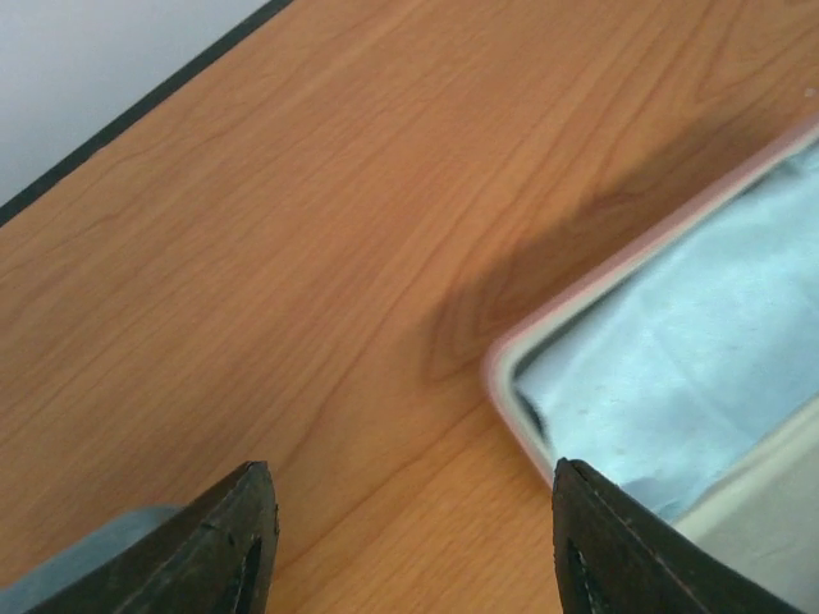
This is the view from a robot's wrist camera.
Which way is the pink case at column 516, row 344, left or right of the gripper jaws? Right
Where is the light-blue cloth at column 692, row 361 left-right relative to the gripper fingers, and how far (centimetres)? 9.0 centimeters to the right
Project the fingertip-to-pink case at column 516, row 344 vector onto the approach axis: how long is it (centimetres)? 5.8 centimeters
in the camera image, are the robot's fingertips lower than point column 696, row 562 No
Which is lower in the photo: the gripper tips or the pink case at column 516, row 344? The gripper tips
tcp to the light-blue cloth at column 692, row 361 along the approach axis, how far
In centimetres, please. 6.7 centimeters
